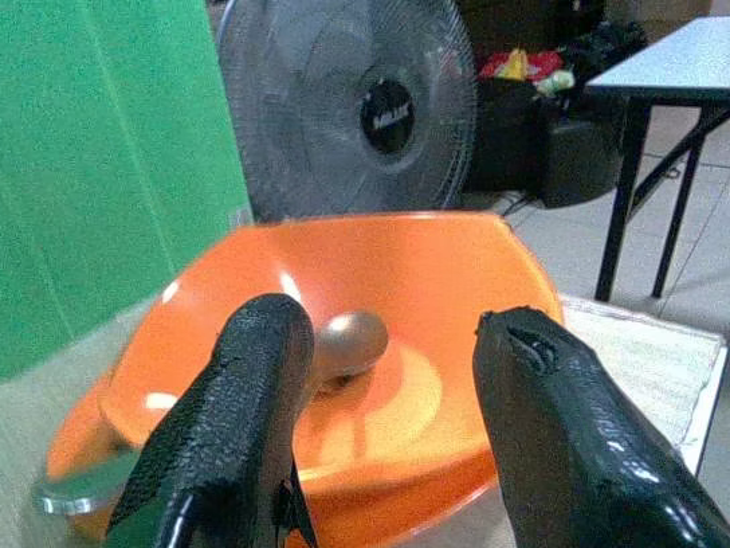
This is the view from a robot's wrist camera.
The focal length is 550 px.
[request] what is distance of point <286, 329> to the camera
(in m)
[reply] 0.085 meters or so.
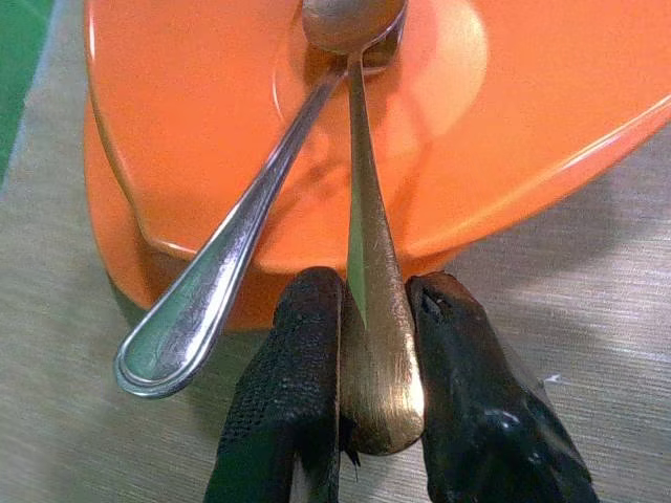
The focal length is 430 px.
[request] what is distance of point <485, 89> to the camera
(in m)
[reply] 0.154 meters or so.
